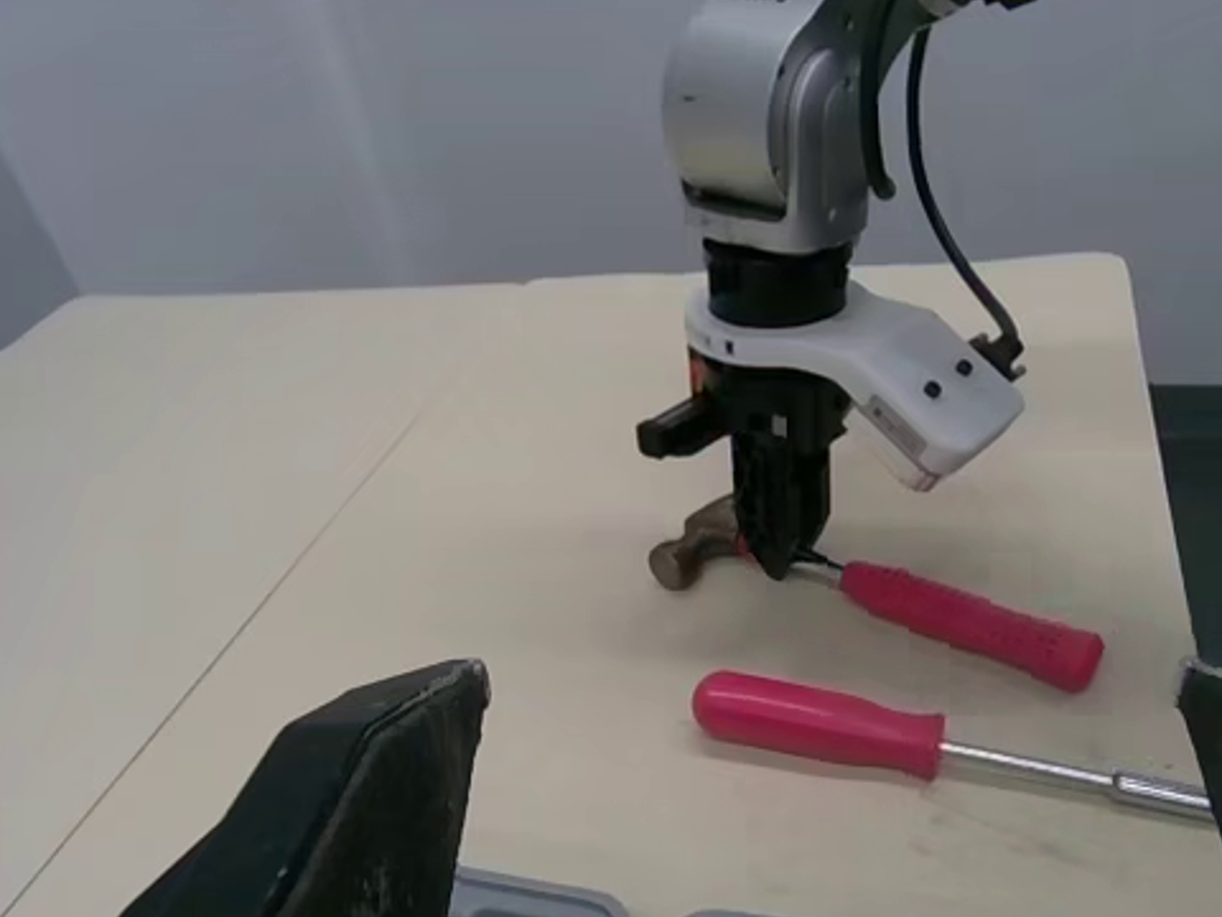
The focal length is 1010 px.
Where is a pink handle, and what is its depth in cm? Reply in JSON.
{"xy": [1047, 650], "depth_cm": 34.5}
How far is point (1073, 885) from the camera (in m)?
0.288
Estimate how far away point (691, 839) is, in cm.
31.6
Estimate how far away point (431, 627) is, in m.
0.412
